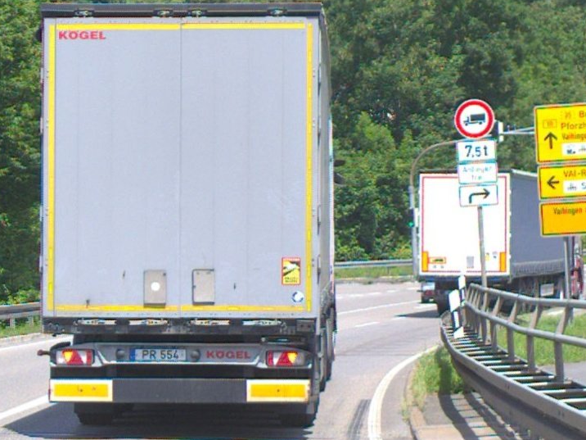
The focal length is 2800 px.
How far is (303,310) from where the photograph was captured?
24.9m

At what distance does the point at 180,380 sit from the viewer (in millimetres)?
25492

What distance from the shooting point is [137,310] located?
24952mm

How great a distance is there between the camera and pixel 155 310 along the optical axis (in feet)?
81.8

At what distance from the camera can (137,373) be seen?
25236mm

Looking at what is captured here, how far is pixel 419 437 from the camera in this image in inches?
1045

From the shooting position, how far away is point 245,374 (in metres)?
26.3

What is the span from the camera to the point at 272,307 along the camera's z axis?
25023 mm
